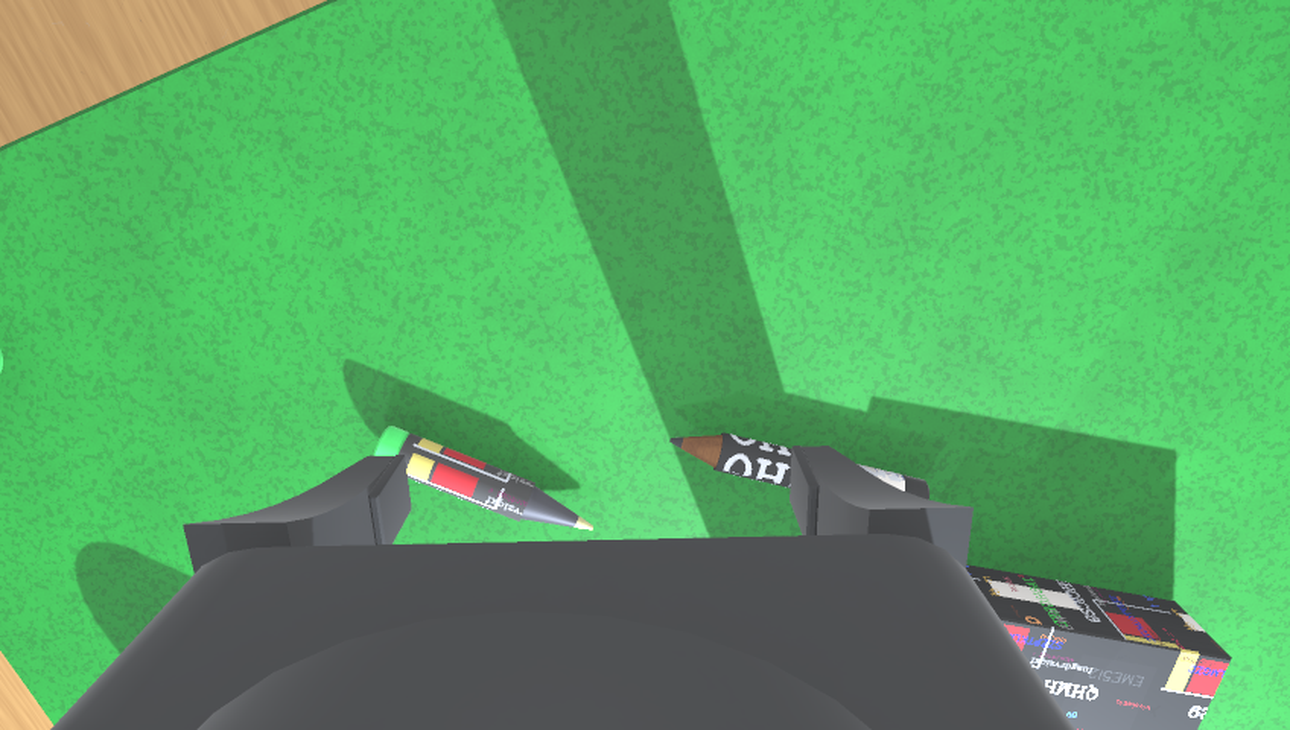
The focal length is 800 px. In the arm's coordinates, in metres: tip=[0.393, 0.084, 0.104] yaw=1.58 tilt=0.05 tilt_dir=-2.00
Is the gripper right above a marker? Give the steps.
Marker: at (770, 461)
Where the gripper would land: (640, 295)
Offset right in the picture ~ 0.051 m
Offset up in the picture ~ -0.066 m
Picture right, in the arm's axes = (cos(yaw), sin(yaw)) = (cos(1.58), sin(1.58)) = (-0.009, 1.000)
Picture up, in the arm's axes = (-sin(yaw), cos(yaw)) = (-1.000, -0.009)
Move = offset right * picture right + offset up * picture up = 0.051 * (-0.009, 1.000) + (-0.066) * (-1.000, -0.009) = (0.066, 0.052) m
New position = tip + move = (0.393, 0.084) + (0.066, 0.052) = (0.459, 0.136) m
Distance to move = sqrt(0.066**2 + 0.052**2) = 0.084 m
Lined up (within 0.02 m)? 0.084 >= 0.02, so no
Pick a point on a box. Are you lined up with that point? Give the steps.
Box: at (1109, 651)
Where the gripper would land: (640, 295)
Offset right in the picture ~ 0.184 m
Offset up in the picture ~ -0.138 m
Picture right, in the arm's axes = (cos(yaw), sin(yaw)) = (cos(1.58), sin(1.58)) = (-0.009, 1.000)
Picture up, in the arm's axes = (-sin(yaw), cos(yaw)) = (-1.000, -0.009)
Move = offset right * picture right + offset up * picture up = 0.184 * (-0.009, 1.000) + (-0.138) * (-1.000, -0.009) = (0.136, 0.185) m
New position = tip + move = (0.393, 0.084) + (0.136, 0.185) = (0.529, 0.269) m
Distance to move = sqrt(0.136**2 + 0.185**2) = 0.230 m
Lined up (within 0.02 m)? 0.230 >= 0.02, so no
